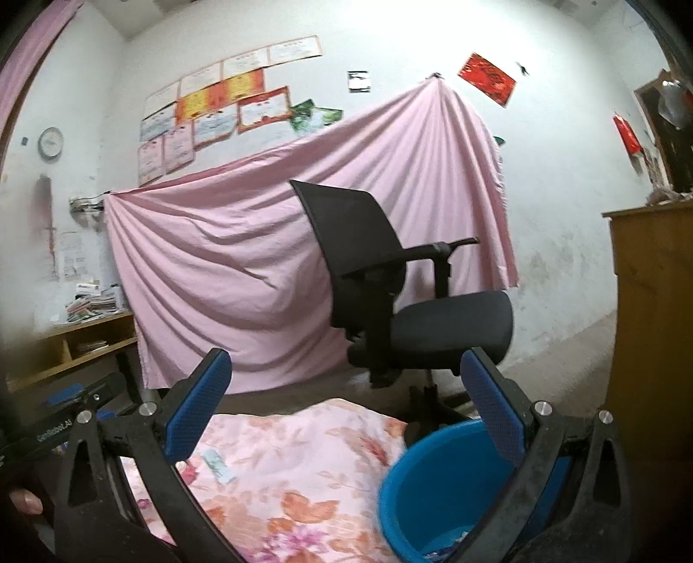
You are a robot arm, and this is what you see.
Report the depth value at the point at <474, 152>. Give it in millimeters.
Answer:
About 970 millimeters.
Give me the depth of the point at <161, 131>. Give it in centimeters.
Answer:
About 108.4 centimeters.
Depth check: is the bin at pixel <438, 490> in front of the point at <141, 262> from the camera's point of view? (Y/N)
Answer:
Y.
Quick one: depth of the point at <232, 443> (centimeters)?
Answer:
About 28.8 centimeters.
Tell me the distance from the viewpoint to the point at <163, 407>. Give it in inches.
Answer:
About 2.5 inches.
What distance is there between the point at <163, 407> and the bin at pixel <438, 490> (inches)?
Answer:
About 16.0 inches.
